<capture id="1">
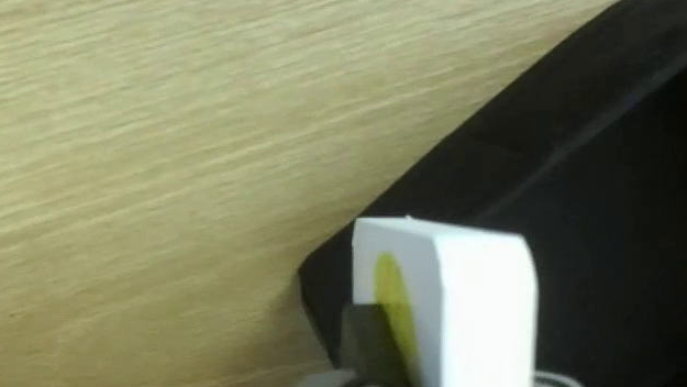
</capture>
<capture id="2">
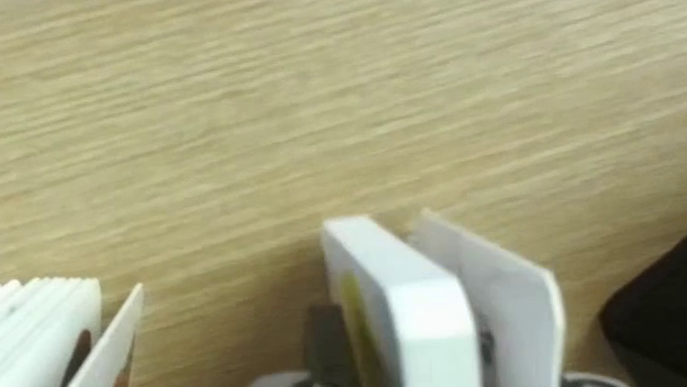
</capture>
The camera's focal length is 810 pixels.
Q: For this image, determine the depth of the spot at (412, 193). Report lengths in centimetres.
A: 22.7cm.
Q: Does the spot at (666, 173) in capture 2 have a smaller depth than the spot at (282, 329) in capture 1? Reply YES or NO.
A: YES.
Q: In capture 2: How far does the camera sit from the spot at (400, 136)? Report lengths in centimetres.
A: 22.5cm.
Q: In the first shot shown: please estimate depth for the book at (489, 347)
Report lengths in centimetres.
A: 11.9cm.
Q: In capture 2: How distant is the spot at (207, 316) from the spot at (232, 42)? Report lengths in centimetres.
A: 7.5cm.
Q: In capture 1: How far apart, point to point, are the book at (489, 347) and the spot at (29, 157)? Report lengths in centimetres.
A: 20.1cm.
